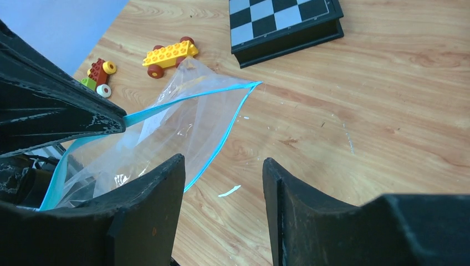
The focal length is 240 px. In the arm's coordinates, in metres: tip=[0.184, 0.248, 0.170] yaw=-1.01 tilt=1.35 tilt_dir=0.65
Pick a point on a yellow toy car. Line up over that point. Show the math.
Yellow toy car: at (169, 54)
Spot straight below the gripper: (281, 201)
Gap right in the picture: about -0.172 m
Gap up in the picture: about 0.263 m
Picture right, in the arm's axes = (cos(yaw), sin(yaw)) = (cos(-1.01), sin(-1.01)) = (0.532, -0.847)
Picture up, in the arm's axes = (-sin(yaw), cos(yaw)) = (0.847, 0.532)
Move = gap right * picture right + gap up * picture up = -0.172 * (0.532, -0.847) + 0.263 * (0.847, 0.532) = (0.131, 0.286) m
Target = tip + move = (0.184, 0.248) + (0.131, 0.286) = (0.315, 0.534) m
Length of the move = sqrt(0.131^2 + 0.286^2) = 0.315 m
Lined up already (within 0.02 m)? 0.315 >= 0.02, so no
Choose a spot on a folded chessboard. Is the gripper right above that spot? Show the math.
Folded chessboard: at (285, 22)
Spot straight below the gripper: (281, 201)
Gap right in the picture: about 0.037 m
Gap up in the picture: about 0.239 m
Picture right, in the arm's axes = (cos(yaw), sin(yaw)) = (cos(-1.01), sin(-1.01)) = (0.532, -0.847)
Picture up, in the arm's axes = (-sin(yaw), cos(yaw)) = (0.847, 0.532)
Move = gap right * picture right + gap up * picture up = 0.037 * (0.532, -0.847) + 0.239 * (0.847, 0.532) = (0.222, 0.096) m
Target = tip + move = (0.184, 0.248) + (0.222, 0.096) = (0.406, 0.344) m
Length of the move = sqrt(0.222^2 + 0.096^2) = 0.242 m
Lined up (within 0.02 m)? 0.242 >= 0.02, so no
